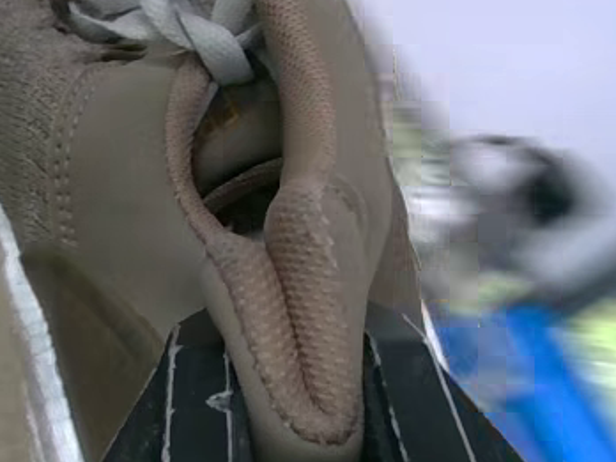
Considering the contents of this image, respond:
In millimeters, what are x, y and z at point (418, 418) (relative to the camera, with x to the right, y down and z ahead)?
(10, 18, 67)

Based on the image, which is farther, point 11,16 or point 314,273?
point 11,16

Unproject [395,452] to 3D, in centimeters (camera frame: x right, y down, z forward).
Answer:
(0.8, 2.0, 6.5)

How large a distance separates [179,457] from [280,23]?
0.187 ft

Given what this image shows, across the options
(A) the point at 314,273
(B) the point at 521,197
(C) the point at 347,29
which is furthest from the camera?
(B) the point at 521,197

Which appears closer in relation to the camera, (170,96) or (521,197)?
(170,96)

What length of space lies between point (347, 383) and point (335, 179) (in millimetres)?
23

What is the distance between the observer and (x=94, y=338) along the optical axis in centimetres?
10.6

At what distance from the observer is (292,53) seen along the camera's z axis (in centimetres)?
9.0

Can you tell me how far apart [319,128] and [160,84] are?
3.0 cm

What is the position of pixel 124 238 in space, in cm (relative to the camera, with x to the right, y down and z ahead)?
(-2.6, 0.1, 9.6)

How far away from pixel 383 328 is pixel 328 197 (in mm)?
15

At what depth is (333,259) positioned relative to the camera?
7.3 cm

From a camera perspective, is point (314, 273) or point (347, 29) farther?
point (347, 29)

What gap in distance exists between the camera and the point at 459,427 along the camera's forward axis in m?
0.067

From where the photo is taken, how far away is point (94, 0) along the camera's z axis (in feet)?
0.377

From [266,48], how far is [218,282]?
0.138 feet

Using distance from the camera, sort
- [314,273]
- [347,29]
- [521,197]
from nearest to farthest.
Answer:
1. [314,273]
2. [347,29]
3. [521,197]

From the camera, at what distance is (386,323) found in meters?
0.078

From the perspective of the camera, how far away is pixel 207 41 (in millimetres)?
100

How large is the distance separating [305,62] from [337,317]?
36 millimetres

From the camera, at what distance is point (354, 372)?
7.0 cm

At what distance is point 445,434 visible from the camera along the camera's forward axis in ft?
0.216
